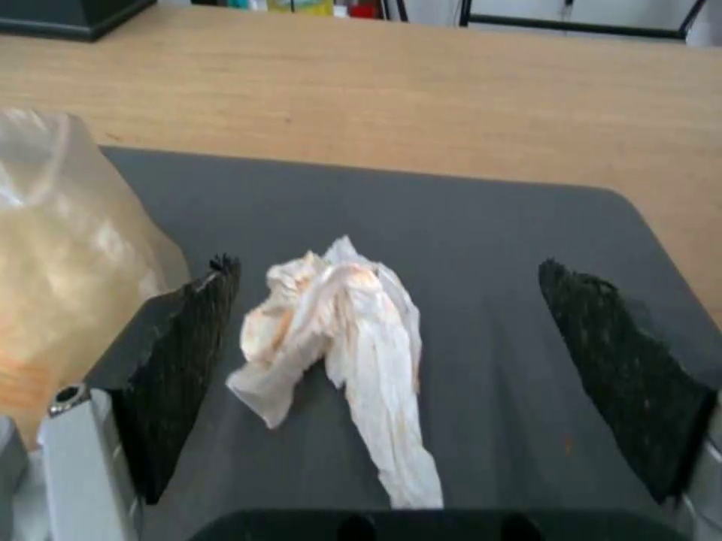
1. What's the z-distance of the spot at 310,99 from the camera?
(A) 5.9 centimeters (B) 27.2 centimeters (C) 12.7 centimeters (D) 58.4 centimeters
B
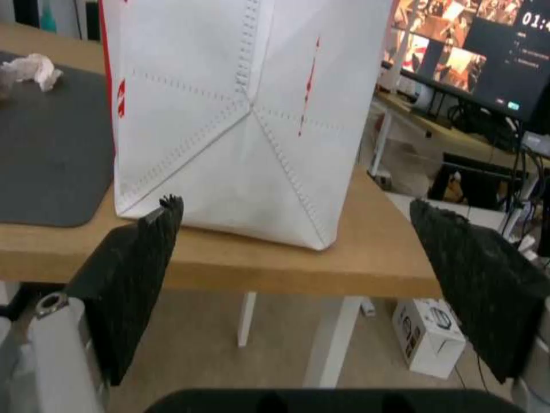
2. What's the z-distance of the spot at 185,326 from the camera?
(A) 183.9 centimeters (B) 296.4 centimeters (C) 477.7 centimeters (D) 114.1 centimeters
D
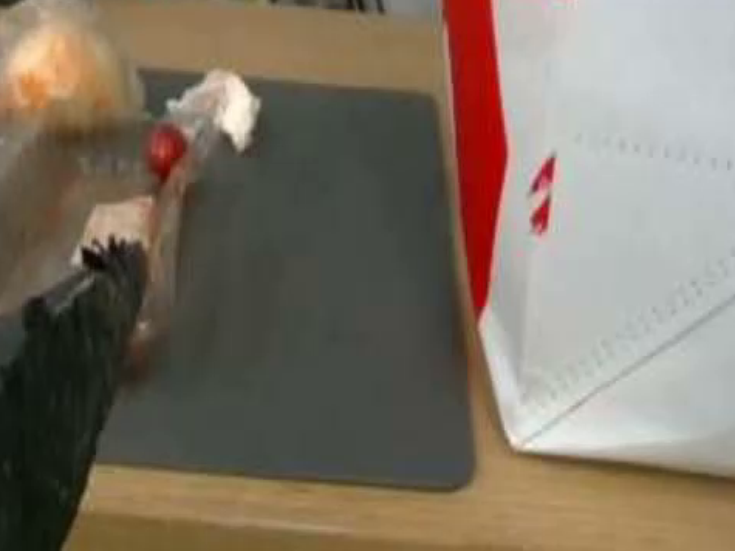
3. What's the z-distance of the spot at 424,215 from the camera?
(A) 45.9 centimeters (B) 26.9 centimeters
A
